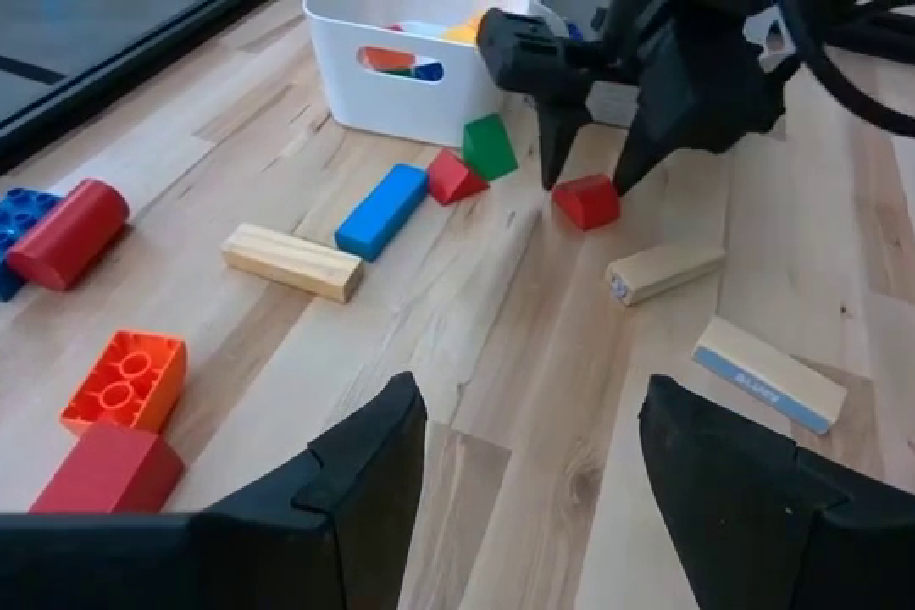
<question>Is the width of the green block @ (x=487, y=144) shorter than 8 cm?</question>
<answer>Yep</answer>
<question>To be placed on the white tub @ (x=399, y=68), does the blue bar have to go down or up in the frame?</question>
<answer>Up</answer>
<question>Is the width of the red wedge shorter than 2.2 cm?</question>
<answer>Nope</answer>
